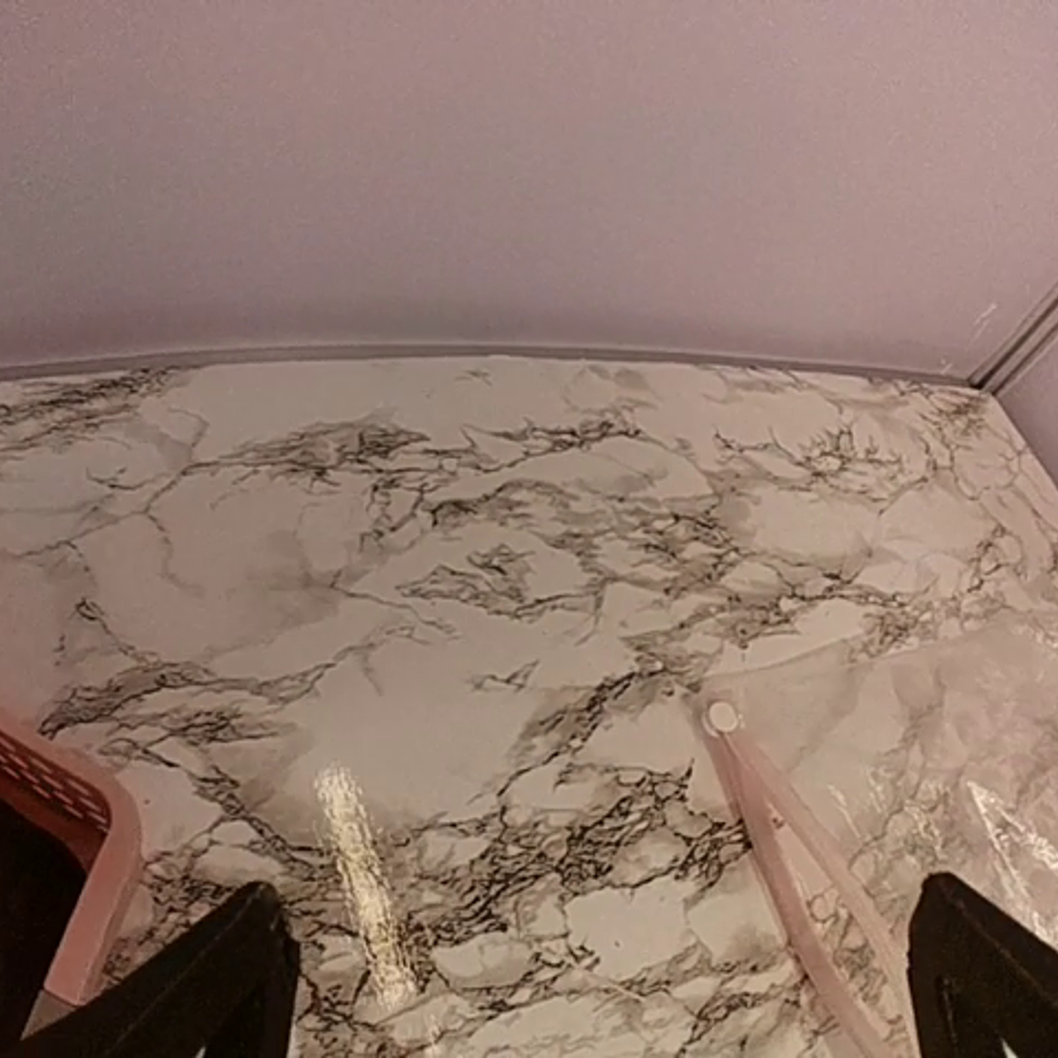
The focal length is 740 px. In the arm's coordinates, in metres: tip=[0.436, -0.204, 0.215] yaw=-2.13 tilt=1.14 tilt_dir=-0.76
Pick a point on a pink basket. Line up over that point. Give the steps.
Pink basket: at (67, 794)
Spot straight below the gripper: (392, 991)
Gap right in the image ≈ -0.124 m
Gap up in the image ≈ 0.039 m
Image right, in the arm's axes = (cos(yaw), sin(yaw)) = (cos(-2.13), sin(-2.13)) = (-0.531, -0.848)
Image up, in the arm's axes = (-sin(yaw), cos(yaw)) = (0.848, -0.531)
Move = gap right × image right + gap up × image up = -0.124 × (-0.531, -0.848) + 0.039 × (0.848, -0.531) = (0.099, 0.084) m
Target = tip + move = (0.436, -0.204) + (0.099, 0.084) = (0.535, -0.120) m
Length of the move = √(0.099² + 0.084²) = 0.130 m
Lined up already (within 0.02 m)? 0.130 ≥ 0.02, so no
